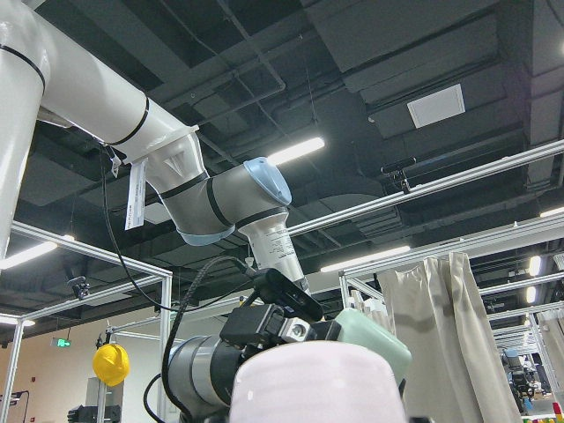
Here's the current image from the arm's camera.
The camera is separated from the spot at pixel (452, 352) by 170 cm.
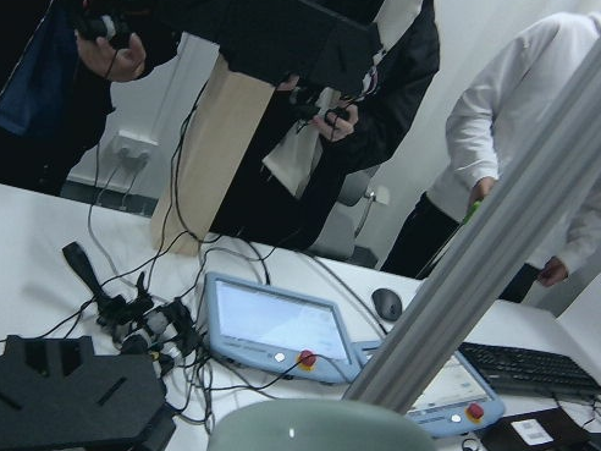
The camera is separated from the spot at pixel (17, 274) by 82 cm.
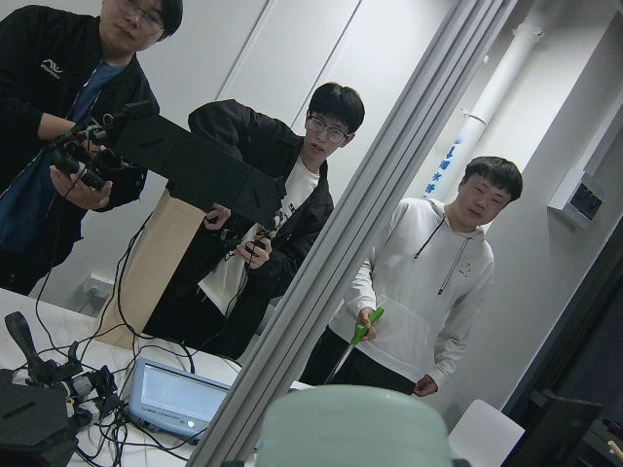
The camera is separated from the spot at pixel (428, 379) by 171 cm.
